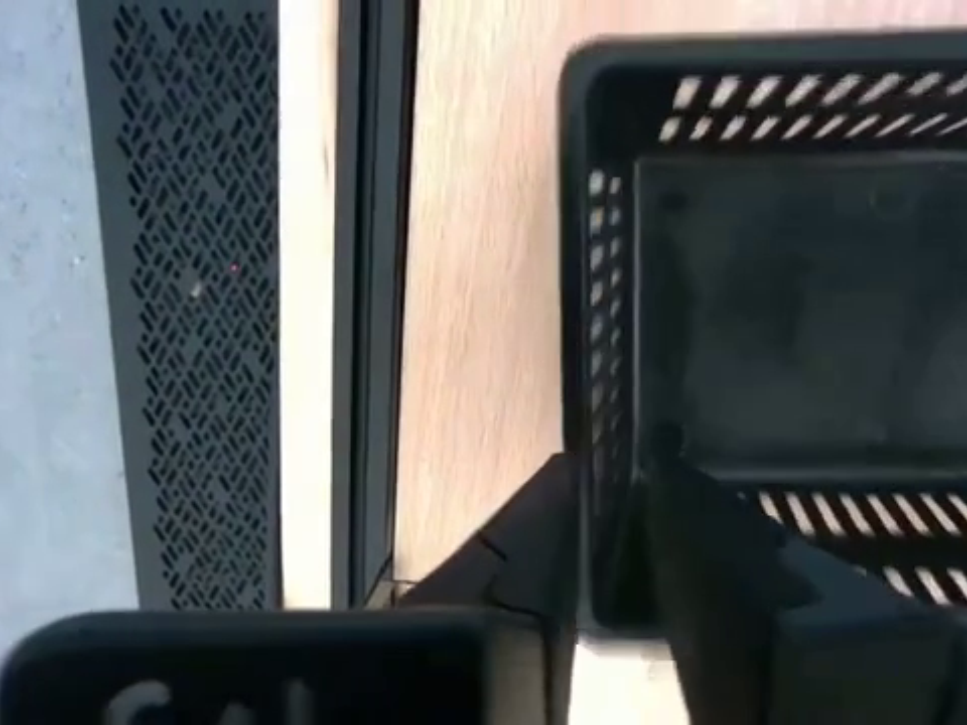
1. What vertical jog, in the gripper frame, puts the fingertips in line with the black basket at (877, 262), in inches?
up 0.9
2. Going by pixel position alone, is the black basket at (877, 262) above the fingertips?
yes
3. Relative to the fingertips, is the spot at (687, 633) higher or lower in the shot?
lower
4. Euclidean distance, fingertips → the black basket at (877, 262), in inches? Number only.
4.2
